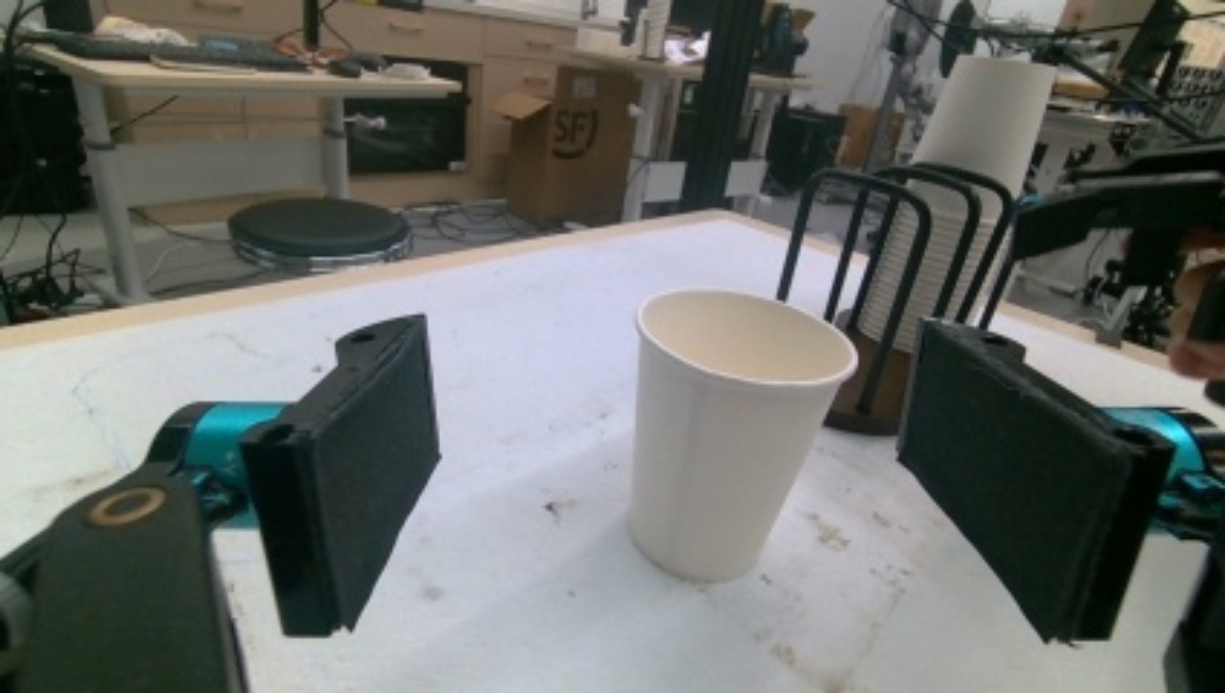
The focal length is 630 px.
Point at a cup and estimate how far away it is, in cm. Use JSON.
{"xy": [755, 353], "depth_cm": 24.0}
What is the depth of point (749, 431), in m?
0.193
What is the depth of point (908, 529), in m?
0.274
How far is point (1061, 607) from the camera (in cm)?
7.0
